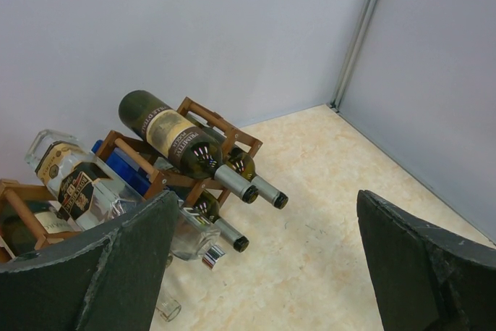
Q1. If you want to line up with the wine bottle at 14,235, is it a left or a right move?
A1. left

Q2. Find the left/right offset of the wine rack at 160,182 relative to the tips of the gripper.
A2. left 152 millimetres

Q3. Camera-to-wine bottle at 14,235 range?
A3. approximately 413 millimetres

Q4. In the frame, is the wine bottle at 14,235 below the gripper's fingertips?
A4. yes

